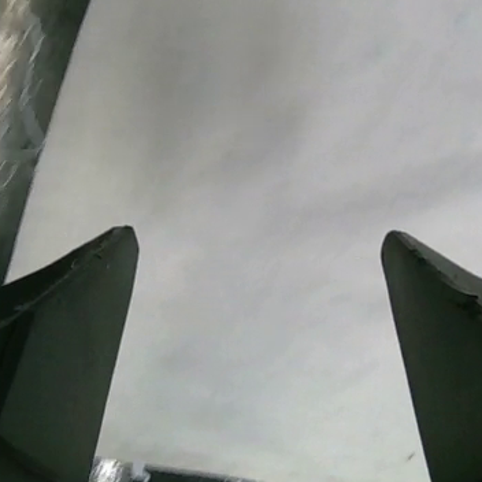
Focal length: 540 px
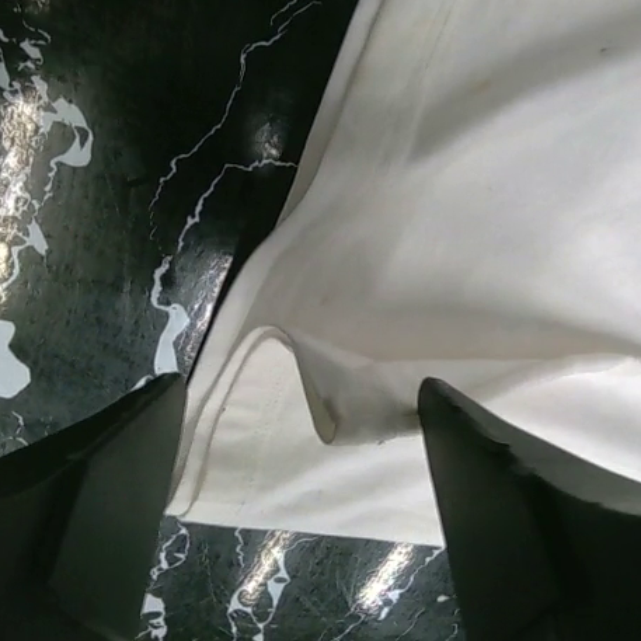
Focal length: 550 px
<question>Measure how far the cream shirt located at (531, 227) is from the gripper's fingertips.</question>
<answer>0.097 m</answer>
